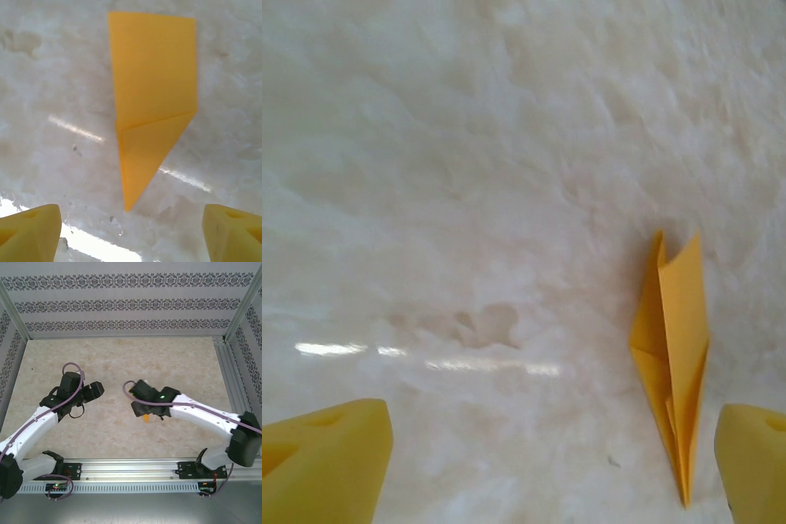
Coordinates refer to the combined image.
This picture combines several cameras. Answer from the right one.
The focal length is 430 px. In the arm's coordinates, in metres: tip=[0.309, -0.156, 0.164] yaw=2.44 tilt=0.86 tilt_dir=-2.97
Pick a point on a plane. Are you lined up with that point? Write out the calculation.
Plane: at (672, 371)
Spot straight below the gripper: (374, 375)
Error right in the picture ~ 0.180 m
Error up in the picture ~ -0.002 m
Picture right, in the arm's axes = (cos(yaw), sin(yaw)) = (cos(2.44), sin(2.44)) = (-0.764, 0.645)
Picture up, in the arm's axes = (-sin(yaw), cos(yaw)) = (-0.645, -0.764)
Move = error right * picture right + error up * picture up = 0.180 * (-0.764, 0.645) + (-0.002) * (-0.645, -0.764) = (-0.136, 0.118) m
Goal = tip + move = (0.309, -0.156) + (-0.136, 0.118) = (0.173, -0.038) m
Length of the move = sqrt((-0.136)**2 + 0.118**2) = 0.180 m
Lined up (within 0.02 m)? 0.180 >= 0.02, so no
